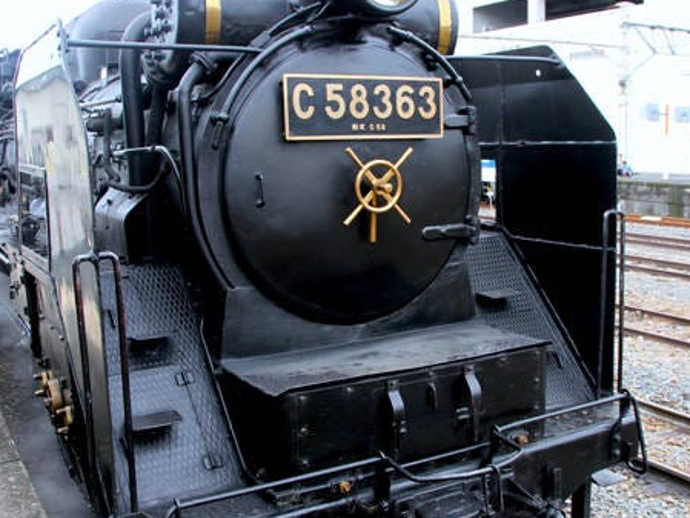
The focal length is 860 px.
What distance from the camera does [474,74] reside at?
175 inches

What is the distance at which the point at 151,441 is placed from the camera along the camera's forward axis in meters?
3.01

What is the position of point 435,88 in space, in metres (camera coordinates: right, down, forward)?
(0.37, -0.70, 3.52)

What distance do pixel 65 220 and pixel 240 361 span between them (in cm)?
85

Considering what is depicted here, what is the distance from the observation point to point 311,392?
285 centimetres

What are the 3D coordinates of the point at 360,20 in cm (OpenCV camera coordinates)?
(6, -92, 335)

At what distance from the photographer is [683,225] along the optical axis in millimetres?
18497

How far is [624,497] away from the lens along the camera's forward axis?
4.54 m

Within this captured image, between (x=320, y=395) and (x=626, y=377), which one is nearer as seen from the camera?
(x=320, y=395)

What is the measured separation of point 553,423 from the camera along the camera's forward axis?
11.6 feet

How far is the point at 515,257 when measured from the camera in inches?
173

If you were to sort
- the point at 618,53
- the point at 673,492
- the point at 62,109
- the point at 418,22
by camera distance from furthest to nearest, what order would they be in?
1. the point at 618,53
2. the point at 673,492
3. the point at 418,22
4. the point at 62,109

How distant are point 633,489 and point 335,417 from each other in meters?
2.50

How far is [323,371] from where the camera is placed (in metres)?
3.07

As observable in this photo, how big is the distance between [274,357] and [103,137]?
4.82 feet

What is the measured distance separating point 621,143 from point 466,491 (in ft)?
93.4

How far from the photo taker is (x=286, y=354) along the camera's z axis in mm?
3350

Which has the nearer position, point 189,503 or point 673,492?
point 189,503

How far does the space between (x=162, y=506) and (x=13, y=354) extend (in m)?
5.76

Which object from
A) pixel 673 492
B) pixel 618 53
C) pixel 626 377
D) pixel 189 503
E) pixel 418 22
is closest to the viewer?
pixel 189 503

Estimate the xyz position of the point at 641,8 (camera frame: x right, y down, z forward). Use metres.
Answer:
(9.59, -8.09, 27.58)

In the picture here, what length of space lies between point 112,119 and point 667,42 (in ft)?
74.5

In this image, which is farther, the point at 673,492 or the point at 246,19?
the point at 673,492
